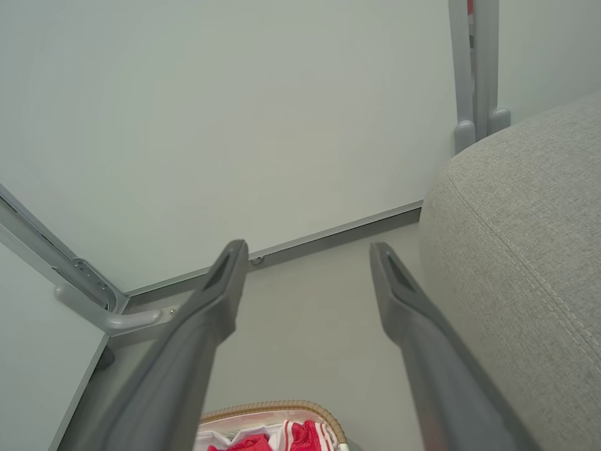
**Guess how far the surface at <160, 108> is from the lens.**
The surface at <160, 108> is at a depth of 0.560 meters.

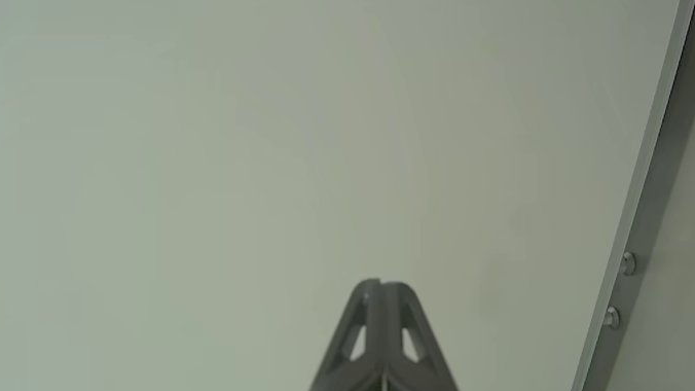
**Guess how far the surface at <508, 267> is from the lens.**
The surface at <508, 267> is at a depth of 0.714 meters.

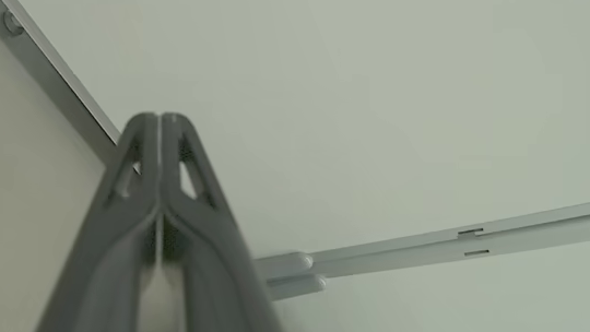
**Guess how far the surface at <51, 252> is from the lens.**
The surface at <51, 252> is at a depth of 0.670 meters.

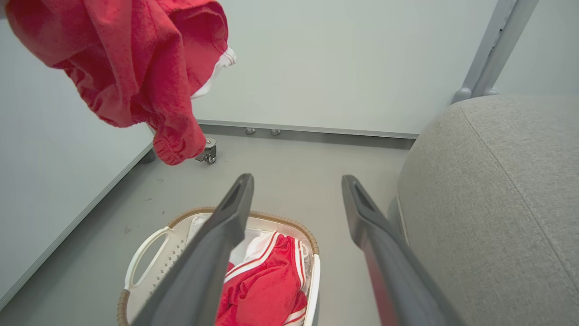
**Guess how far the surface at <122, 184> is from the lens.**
The surface at <122, 184> is at a depth of 0.726 meters.

